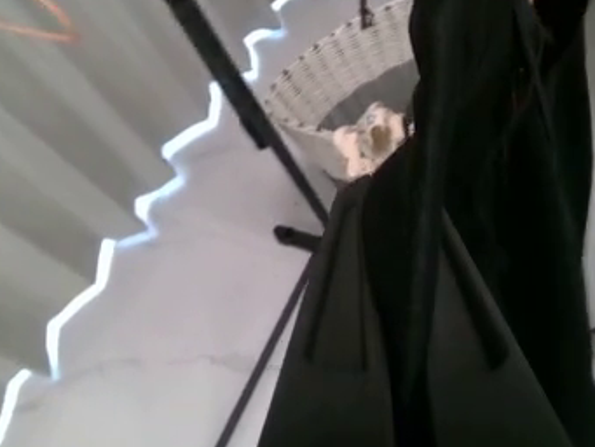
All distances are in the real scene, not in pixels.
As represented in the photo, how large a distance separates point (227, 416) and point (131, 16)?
934 mm

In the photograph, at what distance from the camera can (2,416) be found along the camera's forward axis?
4.342 ft

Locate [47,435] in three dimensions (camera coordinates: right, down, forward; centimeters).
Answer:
(-55.0, 47.0, 129.4)

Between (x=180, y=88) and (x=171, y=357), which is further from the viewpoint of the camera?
(x=180, y=88)

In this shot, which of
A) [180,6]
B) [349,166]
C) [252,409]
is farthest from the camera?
[252,409]

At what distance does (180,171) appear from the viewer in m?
1.563

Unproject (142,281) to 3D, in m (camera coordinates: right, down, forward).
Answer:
(-0.383, 0.145, 1.433)

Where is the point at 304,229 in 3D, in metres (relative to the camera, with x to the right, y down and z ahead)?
(0.018, 0.014, 1.351)

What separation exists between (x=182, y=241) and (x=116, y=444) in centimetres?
48.8

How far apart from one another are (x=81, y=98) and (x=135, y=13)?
9.74 inches

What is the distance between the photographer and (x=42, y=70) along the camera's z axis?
1.201 metres

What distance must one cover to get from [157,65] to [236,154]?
30.3cm

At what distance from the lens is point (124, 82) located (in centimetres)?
137.5

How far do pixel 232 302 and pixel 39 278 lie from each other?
443 millimetres

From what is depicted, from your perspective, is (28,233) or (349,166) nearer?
(349,166)

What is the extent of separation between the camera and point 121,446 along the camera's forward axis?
4.029 ft

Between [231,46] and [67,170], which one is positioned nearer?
[67,170]

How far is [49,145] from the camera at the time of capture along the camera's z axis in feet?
4.098

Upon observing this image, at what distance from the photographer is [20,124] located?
118.8 cm

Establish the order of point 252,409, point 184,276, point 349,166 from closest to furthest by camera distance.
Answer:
point 349,166 < point 252,409 < point 184,276

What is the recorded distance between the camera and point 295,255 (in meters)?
1.327

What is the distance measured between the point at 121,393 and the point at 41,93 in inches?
26.49

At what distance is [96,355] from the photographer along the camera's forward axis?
1362mm
